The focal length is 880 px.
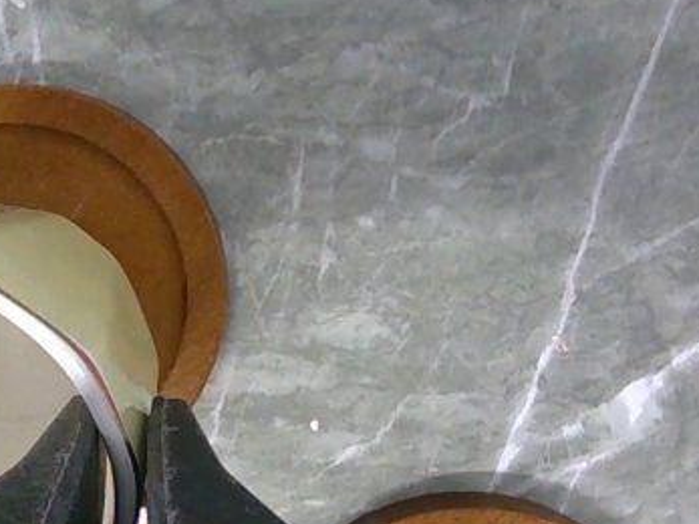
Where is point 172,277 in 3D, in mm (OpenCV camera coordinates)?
(-46, 4, 225)

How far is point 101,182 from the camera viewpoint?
221 millimetres

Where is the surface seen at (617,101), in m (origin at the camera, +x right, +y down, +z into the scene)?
(0.064, -0.039, 0.237)

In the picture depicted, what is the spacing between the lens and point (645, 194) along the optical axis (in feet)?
0.79

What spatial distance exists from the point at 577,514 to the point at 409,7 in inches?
5.63

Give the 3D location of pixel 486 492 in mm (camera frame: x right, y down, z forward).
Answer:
(36, 63, 249)

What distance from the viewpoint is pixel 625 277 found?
24.4cm

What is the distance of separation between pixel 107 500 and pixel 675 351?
171 mm

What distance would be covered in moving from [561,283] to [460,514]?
6.6 centimetres

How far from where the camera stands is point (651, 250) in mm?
244

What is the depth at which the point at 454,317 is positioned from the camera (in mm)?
242

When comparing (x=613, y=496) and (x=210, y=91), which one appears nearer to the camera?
(x=210, y=91)

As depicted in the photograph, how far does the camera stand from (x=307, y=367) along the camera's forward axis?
24.1cm

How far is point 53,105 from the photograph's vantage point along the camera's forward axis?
0.21 metres

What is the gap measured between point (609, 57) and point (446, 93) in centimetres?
4.0

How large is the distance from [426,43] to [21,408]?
137mm

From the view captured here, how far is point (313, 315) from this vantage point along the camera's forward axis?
23.9 centimetres

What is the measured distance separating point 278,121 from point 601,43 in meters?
0.08

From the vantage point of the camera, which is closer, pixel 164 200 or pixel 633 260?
pixel 164 200

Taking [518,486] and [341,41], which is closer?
[341,41]

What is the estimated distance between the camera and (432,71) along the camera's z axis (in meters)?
0.23
